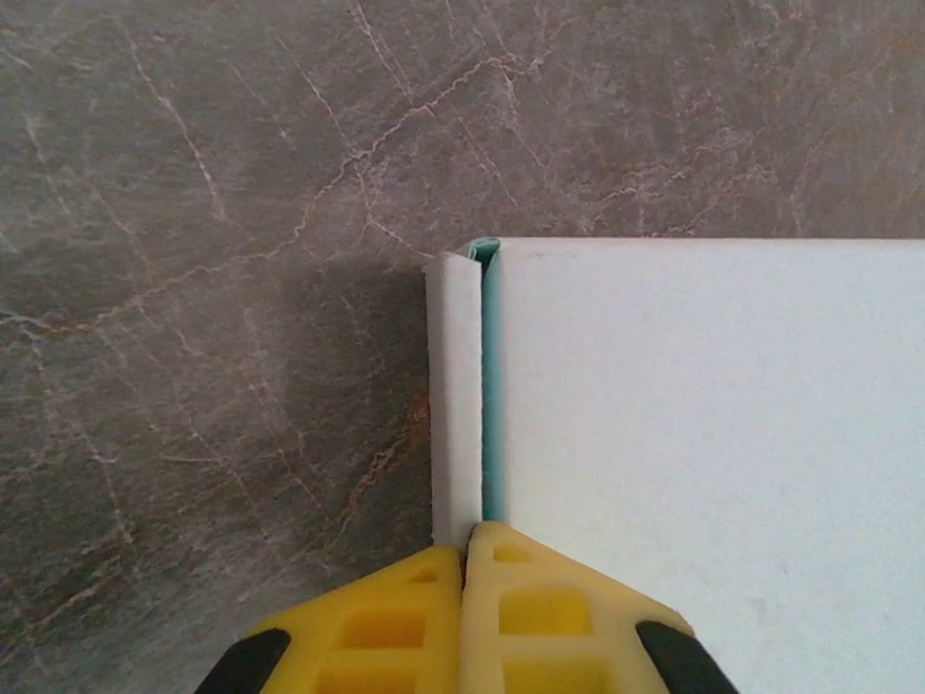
How far is the box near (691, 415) laterally from where the fingertips are (metres)?
Right: 0.045 m.
How much up-down offset separates the box from the TCP's approach line in the tool frame (metres)?
Up: 0.012 m.
Going 0.013 m along the direction the fingers point: short of the box still?
Yes.
